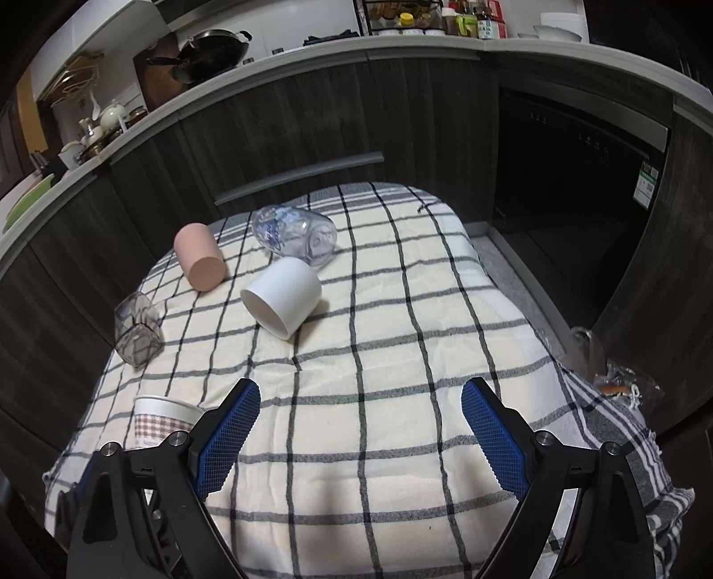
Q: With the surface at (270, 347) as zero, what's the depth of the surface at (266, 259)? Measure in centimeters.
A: ~11 centimetres
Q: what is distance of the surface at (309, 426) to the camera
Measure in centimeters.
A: ~21 centimetres
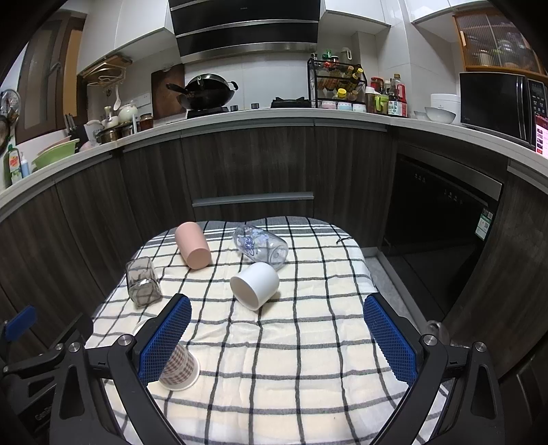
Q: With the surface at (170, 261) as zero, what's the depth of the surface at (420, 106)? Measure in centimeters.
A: ~23 centimetres
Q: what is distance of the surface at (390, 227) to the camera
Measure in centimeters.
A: ~100 centimetres
